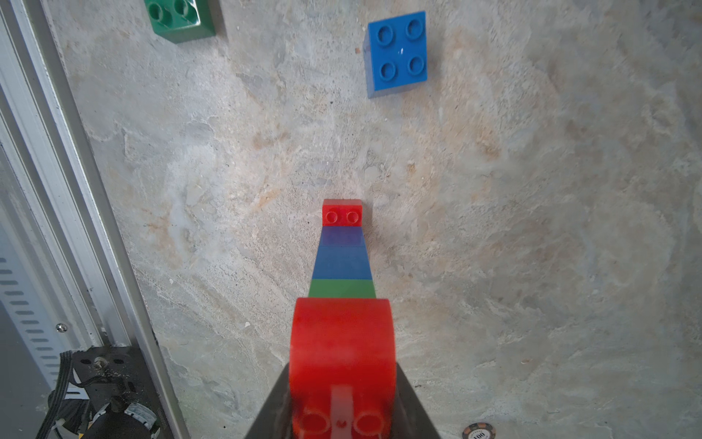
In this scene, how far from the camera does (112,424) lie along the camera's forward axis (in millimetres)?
268

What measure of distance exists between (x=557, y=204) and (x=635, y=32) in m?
0.116

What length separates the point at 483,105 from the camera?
0.186m

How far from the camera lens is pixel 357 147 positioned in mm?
196

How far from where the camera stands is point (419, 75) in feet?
0.478

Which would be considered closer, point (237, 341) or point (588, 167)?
point (588, 167)

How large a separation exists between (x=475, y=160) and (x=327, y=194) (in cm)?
12.4

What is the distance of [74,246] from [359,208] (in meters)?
0.267

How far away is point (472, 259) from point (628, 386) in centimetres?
25.8

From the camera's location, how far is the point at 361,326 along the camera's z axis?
7.8 centimetres

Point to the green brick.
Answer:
[342, 289]

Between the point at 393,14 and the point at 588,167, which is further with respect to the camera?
the point at 588,167

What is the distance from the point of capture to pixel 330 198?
210mm

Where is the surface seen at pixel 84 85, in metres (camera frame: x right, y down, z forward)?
(-0.193, -0.101, 0.184)

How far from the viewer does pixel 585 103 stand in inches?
7.30

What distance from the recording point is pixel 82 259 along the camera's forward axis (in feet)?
0.763

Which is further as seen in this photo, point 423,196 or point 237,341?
point 237,341

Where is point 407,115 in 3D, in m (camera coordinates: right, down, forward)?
(0.051, -0.081, 0.189)
